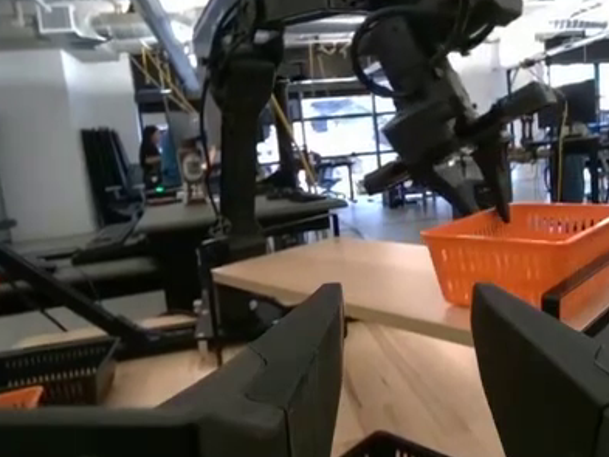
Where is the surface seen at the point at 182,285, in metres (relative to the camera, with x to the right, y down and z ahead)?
(-0.253, 0.120, 1.100)

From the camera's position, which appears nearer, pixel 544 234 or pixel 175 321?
pixel 544 234

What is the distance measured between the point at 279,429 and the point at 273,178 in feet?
4.892

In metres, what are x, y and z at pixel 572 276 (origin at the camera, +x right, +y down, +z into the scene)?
(0.172, 0.031, 0.305)

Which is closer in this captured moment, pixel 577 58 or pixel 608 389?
pixel 608 389

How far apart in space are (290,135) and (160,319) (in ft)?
2.560

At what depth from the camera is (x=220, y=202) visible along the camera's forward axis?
2.353 feet

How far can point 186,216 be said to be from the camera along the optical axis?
3.876ft

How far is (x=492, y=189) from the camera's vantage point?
16.93 inches

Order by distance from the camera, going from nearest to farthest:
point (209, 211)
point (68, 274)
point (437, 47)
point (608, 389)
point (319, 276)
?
point (608, 389) → point (437, 47) → point (319, 276) → point (68, 274) → point (209, 211)

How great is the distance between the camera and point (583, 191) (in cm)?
385.6

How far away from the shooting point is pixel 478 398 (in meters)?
0.512

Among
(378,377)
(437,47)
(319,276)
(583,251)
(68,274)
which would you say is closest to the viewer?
(583,251)

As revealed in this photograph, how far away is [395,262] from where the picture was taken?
0.532m

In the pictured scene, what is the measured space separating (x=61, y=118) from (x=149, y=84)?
2.685 feet

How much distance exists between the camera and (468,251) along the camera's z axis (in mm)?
341

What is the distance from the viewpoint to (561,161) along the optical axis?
12.121 ft

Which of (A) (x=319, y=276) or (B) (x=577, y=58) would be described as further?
(B) (x=577, y=58)

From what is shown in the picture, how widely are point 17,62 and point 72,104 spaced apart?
1.781 ft

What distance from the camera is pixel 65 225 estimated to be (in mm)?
4851

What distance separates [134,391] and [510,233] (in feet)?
1.597

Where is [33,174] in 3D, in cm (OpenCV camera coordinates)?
(-239.5, -48.9, 477.2)

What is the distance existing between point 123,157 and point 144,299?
157.33 inches
